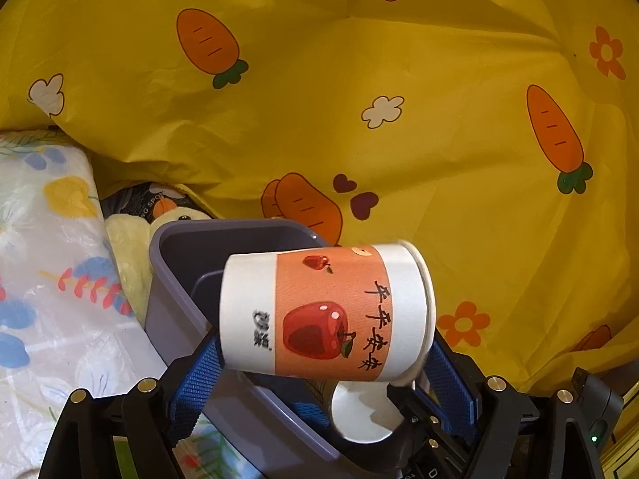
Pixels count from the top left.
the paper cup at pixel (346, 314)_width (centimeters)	5
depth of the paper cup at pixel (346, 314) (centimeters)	10
